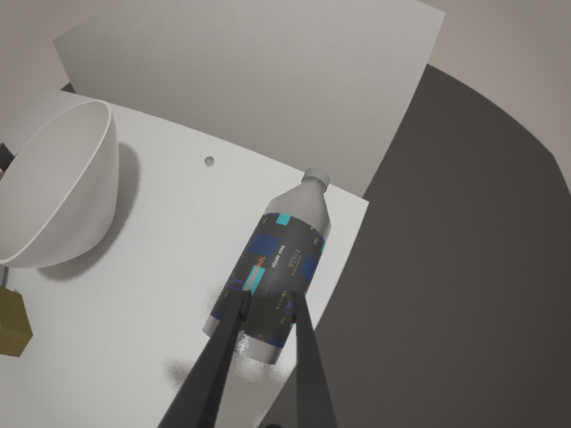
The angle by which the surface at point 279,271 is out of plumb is 78 deg.
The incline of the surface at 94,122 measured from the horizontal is 70 deg.
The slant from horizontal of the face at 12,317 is 90 deg.
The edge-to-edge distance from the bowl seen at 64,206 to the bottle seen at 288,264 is 15.1 centimetres.
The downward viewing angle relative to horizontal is 60 deg.
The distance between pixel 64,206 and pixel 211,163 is 20.2 centimetres.
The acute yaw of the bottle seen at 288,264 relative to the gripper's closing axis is 68 deg.
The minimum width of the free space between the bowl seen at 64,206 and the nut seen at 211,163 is 11.9 centimetres.
